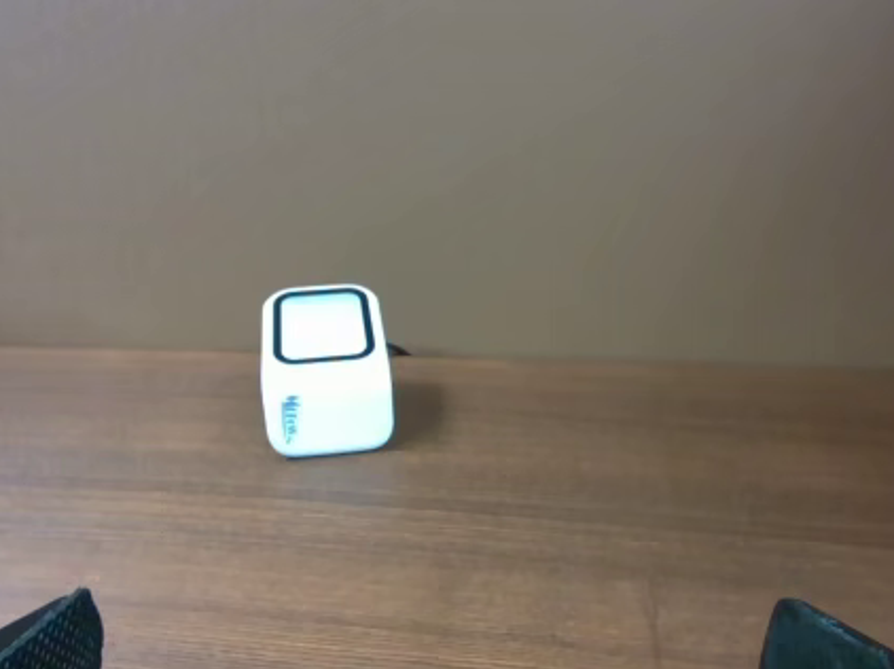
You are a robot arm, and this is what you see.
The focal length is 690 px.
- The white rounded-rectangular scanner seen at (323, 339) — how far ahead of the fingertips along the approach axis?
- That'd be 39.8 cm.
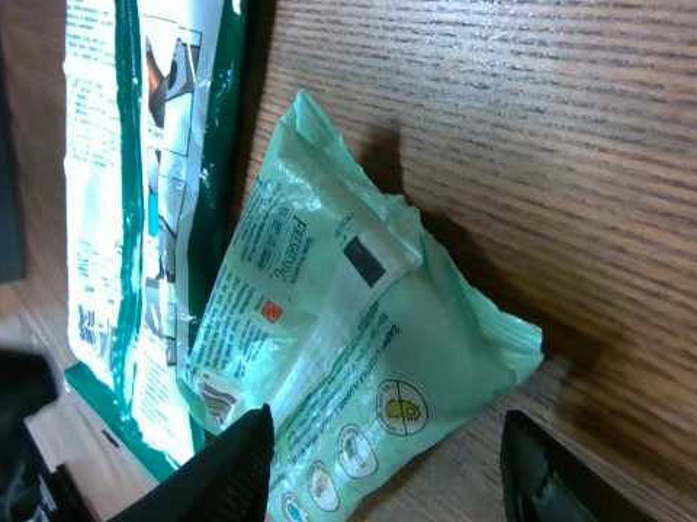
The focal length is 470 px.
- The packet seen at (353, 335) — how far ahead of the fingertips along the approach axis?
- That'd be 1.5 cm.
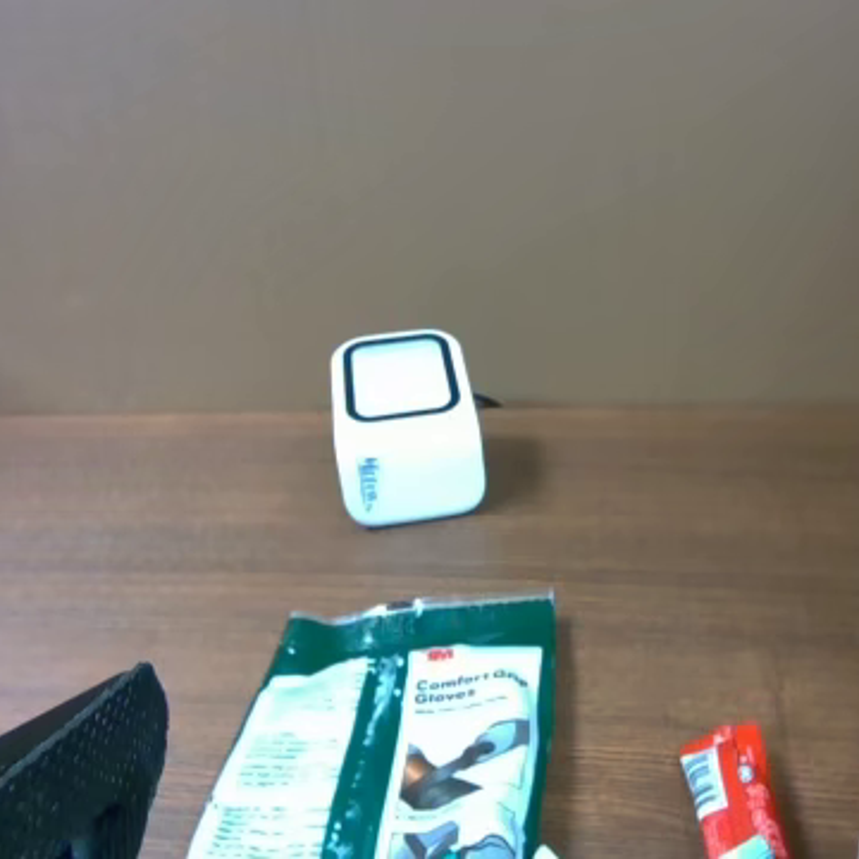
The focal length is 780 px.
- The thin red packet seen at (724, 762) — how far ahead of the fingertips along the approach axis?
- That'd be 13.8 cm.
